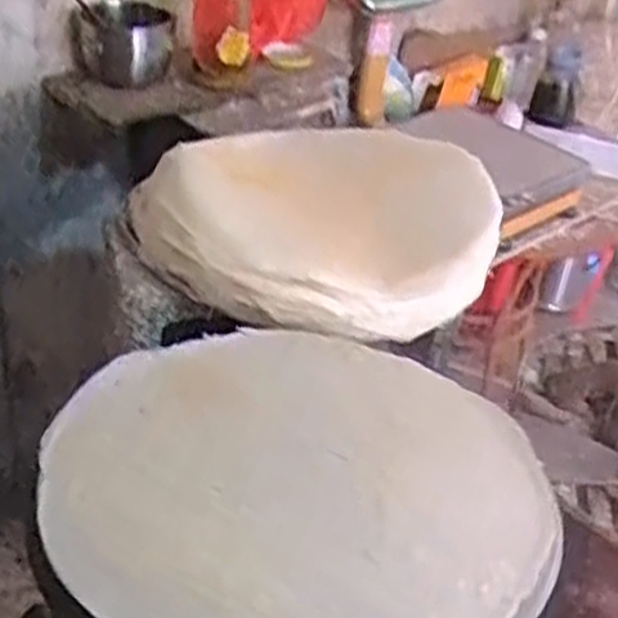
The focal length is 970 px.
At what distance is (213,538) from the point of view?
646mm

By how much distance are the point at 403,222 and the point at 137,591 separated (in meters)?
0.754

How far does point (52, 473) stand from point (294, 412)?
7.45 inches

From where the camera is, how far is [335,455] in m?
0.731

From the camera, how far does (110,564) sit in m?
0.629

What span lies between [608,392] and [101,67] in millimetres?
1036

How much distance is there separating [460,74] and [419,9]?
242mm

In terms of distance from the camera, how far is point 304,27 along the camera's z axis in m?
2.086

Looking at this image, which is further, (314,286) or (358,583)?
(314,286)

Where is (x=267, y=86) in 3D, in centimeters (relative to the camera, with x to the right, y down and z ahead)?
(-6.9, -36.8, 163.0)

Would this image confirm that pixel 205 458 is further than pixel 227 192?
No

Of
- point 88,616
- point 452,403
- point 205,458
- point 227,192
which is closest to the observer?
point 88,616

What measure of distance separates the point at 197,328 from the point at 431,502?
1.347 ft

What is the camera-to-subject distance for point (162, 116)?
5.428ft

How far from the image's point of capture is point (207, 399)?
30.46 inches

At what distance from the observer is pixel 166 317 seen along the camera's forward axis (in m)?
1.041

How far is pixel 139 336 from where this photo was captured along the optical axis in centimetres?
105.2

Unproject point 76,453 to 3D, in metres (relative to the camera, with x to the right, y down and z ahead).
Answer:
(-0.178, 0.111, 0.735)

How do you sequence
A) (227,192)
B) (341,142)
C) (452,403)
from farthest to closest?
1. (341,142)
2. (227,192)
3. (452,403)

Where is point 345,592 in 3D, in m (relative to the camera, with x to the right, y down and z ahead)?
(0.024, 0.188, 0.628)

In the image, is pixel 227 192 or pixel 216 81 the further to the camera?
pixel 216 81

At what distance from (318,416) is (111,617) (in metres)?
0.232

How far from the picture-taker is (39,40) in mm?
1662
